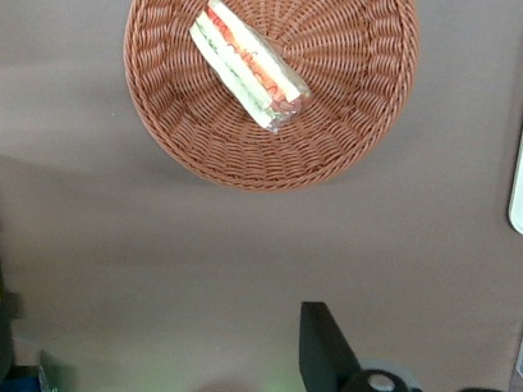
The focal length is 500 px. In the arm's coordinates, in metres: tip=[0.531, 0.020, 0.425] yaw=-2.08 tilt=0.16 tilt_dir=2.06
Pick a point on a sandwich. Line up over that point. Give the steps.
Sandwich: at (248, 68)
Going straight down, the gripper lands at: (214, 87)
Error right in the image ≈ 0.036 m
Error up in the image ≈ 0.034 m
Image right, in the arm's axes = (cos(yaw), sin(yaw)) = (cos(-2.08), sin(-2.08)) = (-0.487, -0.873)
Image up, in the arm's axes = (-sin(yaw), cos(yaw)) = (0.873, -0.487)
Move = error right · image right + error up · image up = 0.036 · (-0.487, -0.873) + 0.034 · (0.873, -0.487) = (0.012, -0.048) m
New position = tip + move = (0.531, 0.020) + (0.012, -0.048) = (0.543, -0.028) m
Length of the move = √(0.012² + (-0.048)²) = 0.049 m
Lined up already (within 0.02 m)? 0.049 ≥ 0.02, so no
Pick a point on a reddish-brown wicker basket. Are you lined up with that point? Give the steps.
Reddish-brown wicker basket: at (166, 118)
Going straight down, the gripper lands at: (214, 87)
Error right in the image ≈ -0.051 m
Error up in the image ≈ -0.031 m
Image right, in the arm's axes = (cos(yaw), sin(yaw)) = (cos(-2.08), sin(-2.08)) = (-0.487, -0.873)
Image up, in the arm's axes = (-sin(yaw), cos(yaw)) = (0.873, -0.487)
Move = error right · image right + error up · image up = -0.051 · (-0.487, -0.873) + (-0.031) · (0.873, -0.487) = (-0.002, 0.060) m
New position = tip + move = (0.531, 0.020) + (-0.002, 0.060) = (0.529, 0.080) m
Length of the move = √((-0.002)² + 0.060²) = 0.060 m
Lined up (within 0.02 m)? 0.060 ≥ 0.02, so no
